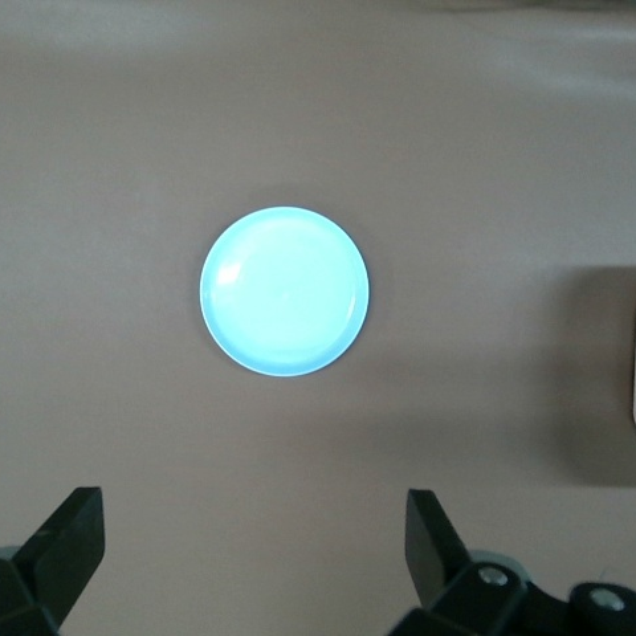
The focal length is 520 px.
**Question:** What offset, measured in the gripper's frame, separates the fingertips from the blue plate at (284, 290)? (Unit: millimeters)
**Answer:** right: 7, then up: 63, then forward: 419

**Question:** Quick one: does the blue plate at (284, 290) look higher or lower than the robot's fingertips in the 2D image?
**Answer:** higher

